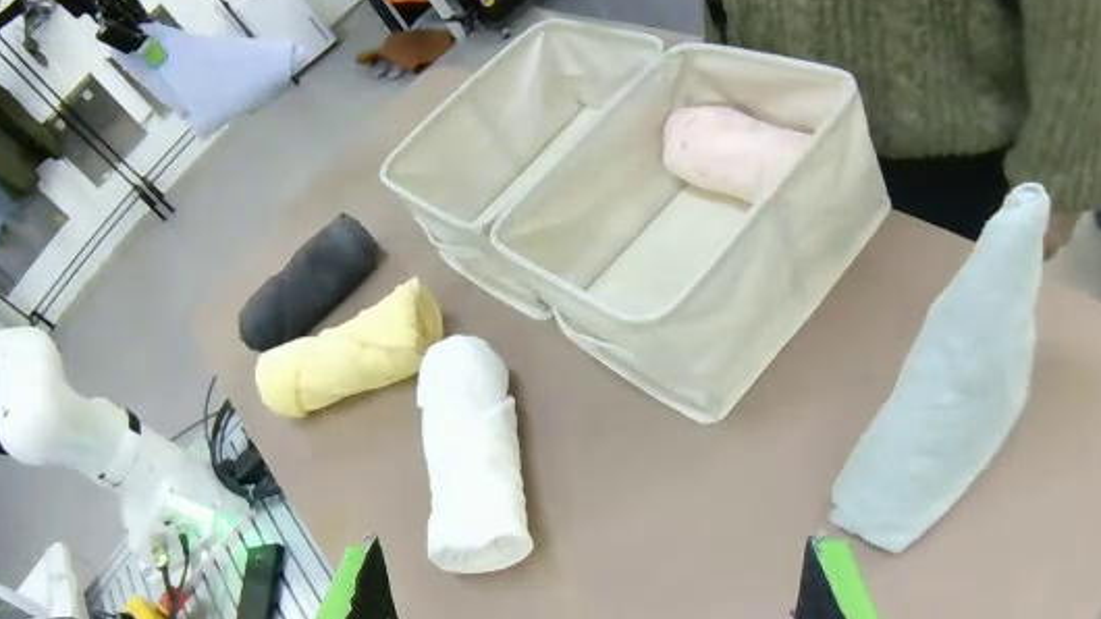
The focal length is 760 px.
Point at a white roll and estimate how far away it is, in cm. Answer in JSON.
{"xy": [468, 410], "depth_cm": 63.8}
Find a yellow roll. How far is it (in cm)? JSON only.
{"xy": [372, 352], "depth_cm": 75.1}
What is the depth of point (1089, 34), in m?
0.406
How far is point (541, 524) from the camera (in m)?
0.630
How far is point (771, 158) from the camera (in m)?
0.641
